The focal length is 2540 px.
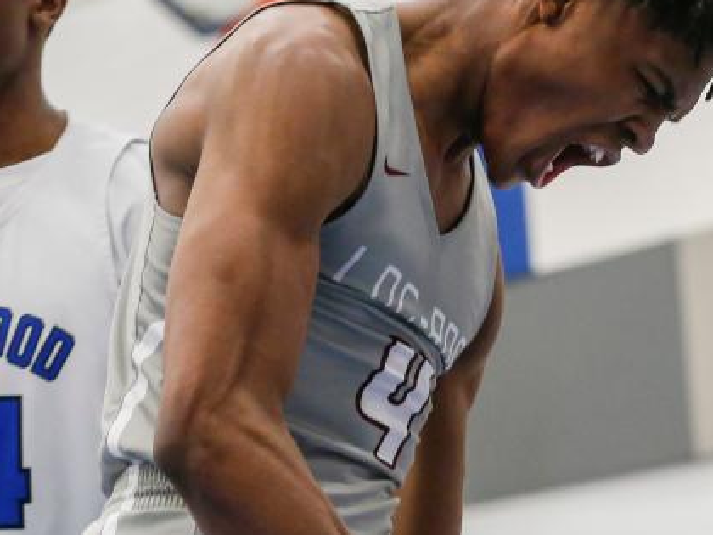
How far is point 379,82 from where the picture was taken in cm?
260

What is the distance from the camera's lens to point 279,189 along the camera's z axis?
2461 mm

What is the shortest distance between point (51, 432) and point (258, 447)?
3.10ft

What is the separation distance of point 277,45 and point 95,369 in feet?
2.95

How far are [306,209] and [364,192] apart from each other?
0.35ft

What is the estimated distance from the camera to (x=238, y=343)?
2.43 meters

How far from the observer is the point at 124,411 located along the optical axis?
2.66m

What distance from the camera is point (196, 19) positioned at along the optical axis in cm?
1563

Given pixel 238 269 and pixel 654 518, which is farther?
pixel 654 518

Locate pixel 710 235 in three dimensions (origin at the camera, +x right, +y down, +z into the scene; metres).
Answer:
(2.04, -0.19, 14.65)

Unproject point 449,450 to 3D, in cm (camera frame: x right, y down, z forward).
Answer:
(11, 22, 308)

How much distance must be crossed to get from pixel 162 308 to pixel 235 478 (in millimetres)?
326

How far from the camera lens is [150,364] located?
264 centimetres

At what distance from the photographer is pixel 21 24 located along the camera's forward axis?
356 cm

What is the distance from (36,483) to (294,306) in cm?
94

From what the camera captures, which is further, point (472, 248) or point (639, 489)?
point (639, 489)

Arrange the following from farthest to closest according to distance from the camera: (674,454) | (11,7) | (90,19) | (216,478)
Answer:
(90,19)
(674,454)
(11,7)
(216,478)

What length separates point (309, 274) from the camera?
2484mm

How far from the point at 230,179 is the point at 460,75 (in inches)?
13.6

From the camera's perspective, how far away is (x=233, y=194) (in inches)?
96.7

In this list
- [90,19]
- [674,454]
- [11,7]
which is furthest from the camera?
[90,19]

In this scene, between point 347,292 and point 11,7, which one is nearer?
point 347,292

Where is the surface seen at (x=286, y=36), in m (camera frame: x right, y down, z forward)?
(-0.07, -0.23, 2.57)
